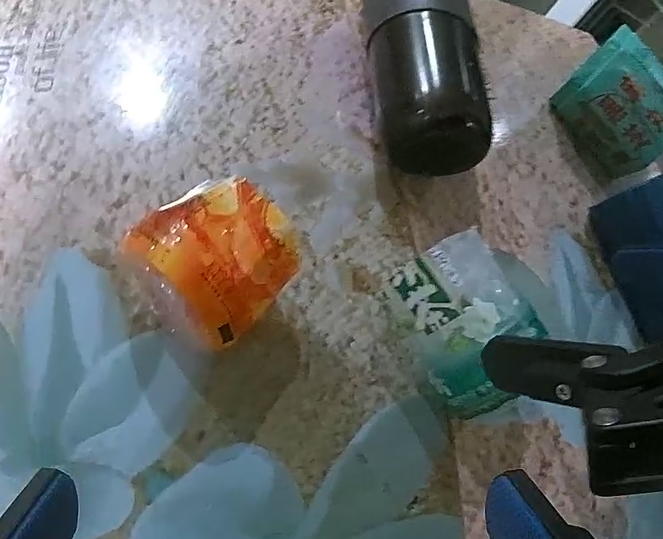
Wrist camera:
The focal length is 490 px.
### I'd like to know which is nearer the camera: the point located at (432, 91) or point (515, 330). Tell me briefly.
Point (515, 330).

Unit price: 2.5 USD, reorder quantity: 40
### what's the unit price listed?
2.5 USD

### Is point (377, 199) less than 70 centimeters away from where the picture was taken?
Yes

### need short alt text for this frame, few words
Wrapped items on a speckled floral tabletop

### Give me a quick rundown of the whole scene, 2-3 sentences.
A speckled tabletop with a pale blue floral pattern holds an orange plastic-wrapped item and a green and white one. A dark cylindrical object lies near the top, with a teal packet and something dark blue at the right. Parts of a black and blue gripper show along the bottom and right edges.

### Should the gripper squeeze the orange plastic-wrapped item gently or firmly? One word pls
Gently

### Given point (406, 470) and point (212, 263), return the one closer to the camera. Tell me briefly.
Should be point (212, 263).

